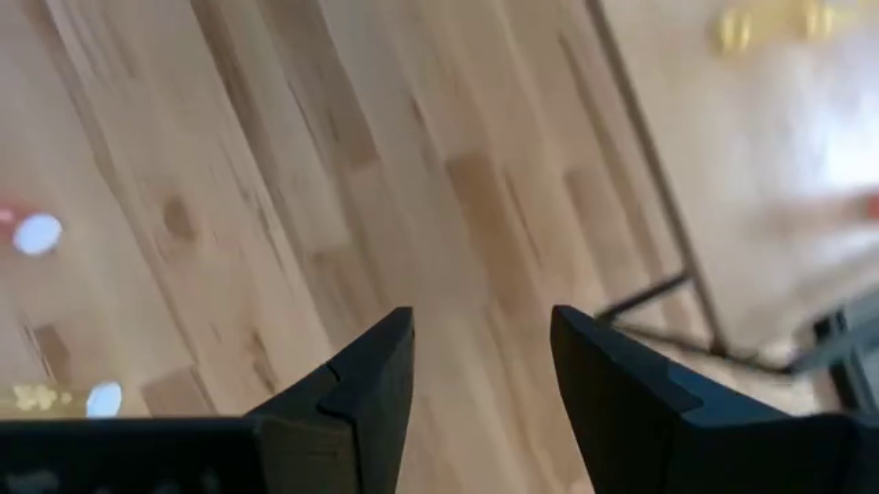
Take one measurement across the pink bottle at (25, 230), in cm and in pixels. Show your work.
Physical span ≈ 3.0 cm
Endpoints: (19, 252), (33, 209)
Apparent span = √((33 - 19)² + (252 - 209)²) = 45 px
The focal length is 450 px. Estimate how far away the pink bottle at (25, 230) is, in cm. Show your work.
Distance = focal length · physical span / apparent span = 450 · 3.0 / 45 = 30.0 cm
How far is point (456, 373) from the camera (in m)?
0.353
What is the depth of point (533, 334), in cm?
36.6
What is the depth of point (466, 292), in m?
0.356
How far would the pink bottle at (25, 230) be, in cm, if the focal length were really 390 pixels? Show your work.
Distance = focal length · physical span / apparent span = 390 · 3.0 / 45 = 26.0 cm
